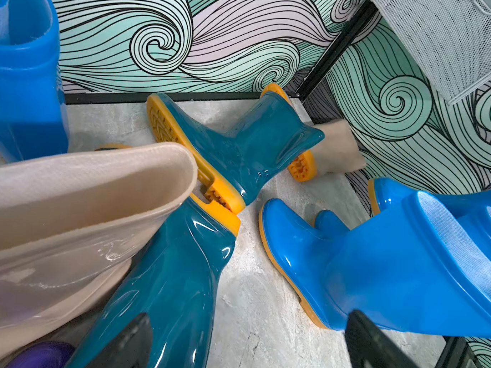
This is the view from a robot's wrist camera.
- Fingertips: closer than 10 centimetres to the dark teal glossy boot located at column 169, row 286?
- no
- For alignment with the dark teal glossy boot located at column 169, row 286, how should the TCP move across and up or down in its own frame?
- left by 9.6 centimetres, down by 14.7 centimetres
